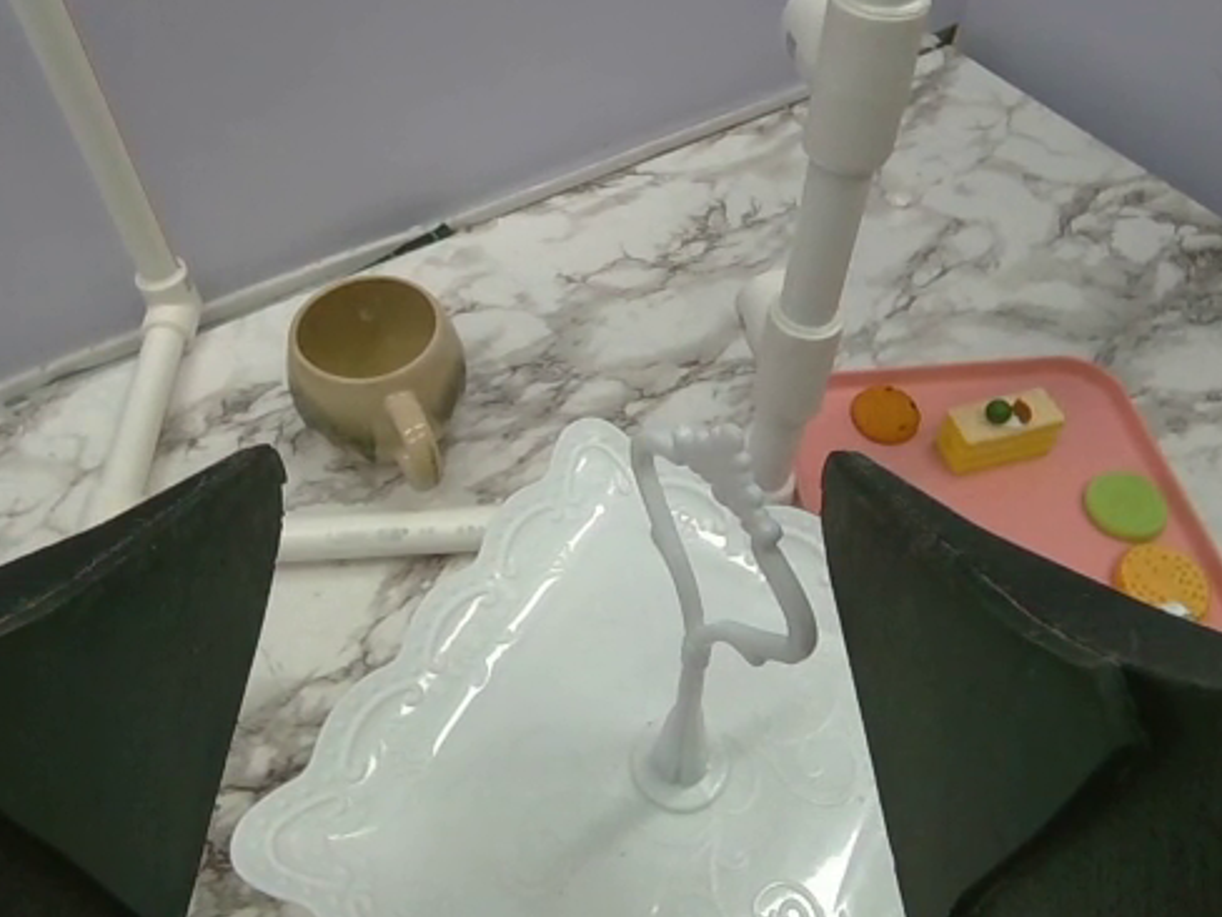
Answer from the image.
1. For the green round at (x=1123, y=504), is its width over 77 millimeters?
No
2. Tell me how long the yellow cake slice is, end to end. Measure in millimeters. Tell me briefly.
close to 73 millimeters
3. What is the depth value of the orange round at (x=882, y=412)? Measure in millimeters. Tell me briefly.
611 millimeters from the camera.
